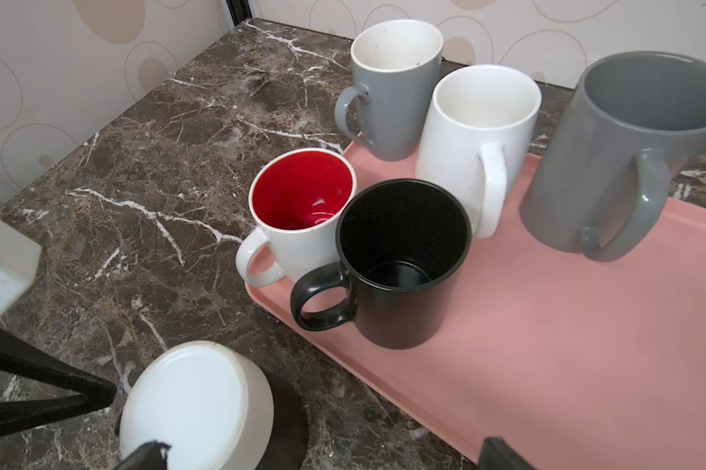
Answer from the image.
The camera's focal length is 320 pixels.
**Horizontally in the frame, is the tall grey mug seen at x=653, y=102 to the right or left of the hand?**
right

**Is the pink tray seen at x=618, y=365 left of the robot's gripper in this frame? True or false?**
False

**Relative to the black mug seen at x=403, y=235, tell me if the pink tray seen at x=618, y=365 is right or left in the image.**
right

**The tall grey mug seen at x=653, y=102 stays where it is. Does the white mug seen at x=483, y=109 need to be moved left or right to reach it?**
right

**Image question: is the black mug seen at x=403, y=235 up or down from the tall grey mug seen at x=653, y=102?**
down

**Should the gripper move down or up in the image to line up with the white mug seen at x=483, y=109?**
up

